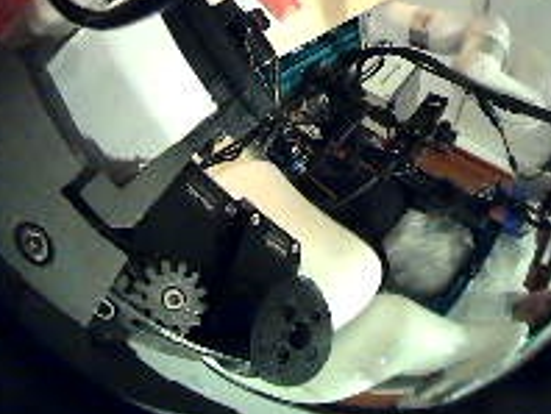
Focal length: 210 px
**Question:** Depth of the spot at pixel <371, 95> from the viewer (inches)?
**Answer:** 40.8 inches

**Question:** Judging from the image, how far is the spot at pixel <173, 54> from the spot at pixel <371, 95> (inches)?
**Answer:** 46.0 inches

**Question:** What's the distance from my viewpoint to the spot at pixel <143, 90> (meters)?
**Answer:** 0.209 meters

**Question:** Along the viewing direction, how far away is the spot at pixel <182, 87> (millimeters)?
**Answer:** 229 millimeters

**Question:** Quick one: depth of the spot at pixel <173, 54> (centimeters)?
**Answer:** 18.8 centimeters

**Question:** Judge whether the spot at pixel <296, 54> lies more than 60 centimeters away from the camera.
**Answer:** no

